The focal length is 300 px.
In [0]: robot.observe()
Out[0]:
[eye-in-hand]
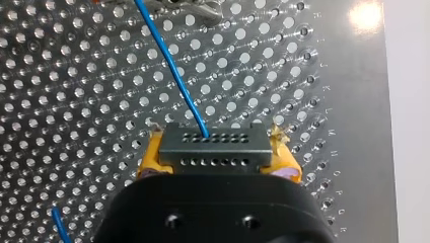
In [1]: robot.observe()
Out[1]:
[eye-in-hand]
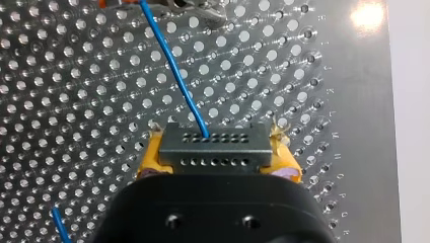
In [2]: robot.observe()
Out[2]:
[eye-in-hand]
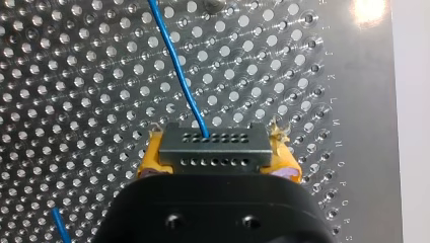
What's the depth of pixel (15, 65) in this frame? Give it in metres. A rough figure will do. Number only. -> 0.29
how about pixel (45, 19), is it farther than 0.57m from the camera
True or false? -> false
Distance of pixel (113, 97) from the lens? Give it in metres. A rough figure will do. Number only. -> 0.29
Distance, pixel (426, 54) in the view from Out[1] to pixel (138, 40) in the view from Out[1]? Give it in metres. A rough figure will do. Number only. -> 0.25
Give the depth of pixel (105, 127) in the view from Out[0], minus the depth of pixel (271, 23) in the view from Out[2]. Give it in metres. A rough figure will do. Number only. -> 0.05
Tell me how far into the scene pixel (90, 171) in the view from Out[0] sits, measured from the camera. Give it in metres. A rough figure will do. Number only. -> 0.32
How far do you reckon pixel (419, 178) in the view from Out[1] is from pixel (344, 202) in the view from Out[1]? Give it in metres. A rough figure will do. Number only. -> 0.07
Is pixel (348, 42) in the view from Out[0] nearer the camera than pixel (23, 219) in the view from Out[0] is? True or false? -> true
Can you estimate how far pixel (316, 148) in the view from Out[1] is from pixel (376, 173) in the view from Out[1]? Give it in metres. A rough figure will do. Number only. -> 0.06
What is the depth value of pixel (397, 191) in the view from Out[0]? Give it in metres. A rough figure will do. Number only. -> 0.29
